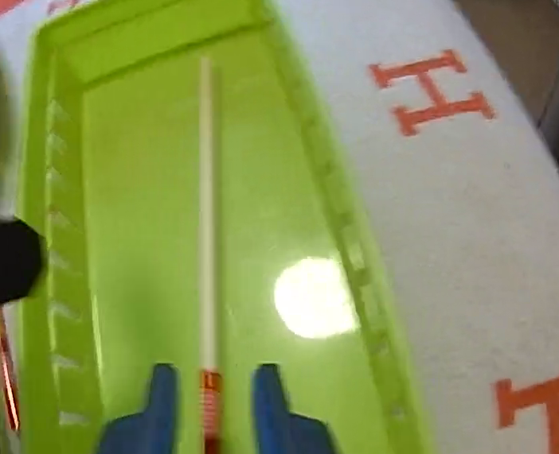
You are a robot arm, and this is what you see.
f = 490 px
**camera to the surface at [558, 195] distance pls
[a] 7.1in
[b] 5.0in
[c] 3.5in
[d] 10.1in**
a

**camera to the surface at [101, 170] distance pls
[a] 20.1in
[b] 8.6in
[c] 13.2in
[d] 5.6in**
b

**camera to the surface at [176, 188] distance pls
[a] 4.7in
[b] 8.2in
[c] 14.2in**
b

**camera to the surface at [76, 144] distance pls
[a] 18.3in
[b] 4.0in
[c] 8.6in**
c

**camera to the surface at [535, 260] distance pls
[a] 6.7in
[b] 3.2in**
a

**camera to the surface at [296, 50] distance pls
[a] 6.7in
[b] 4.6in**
a

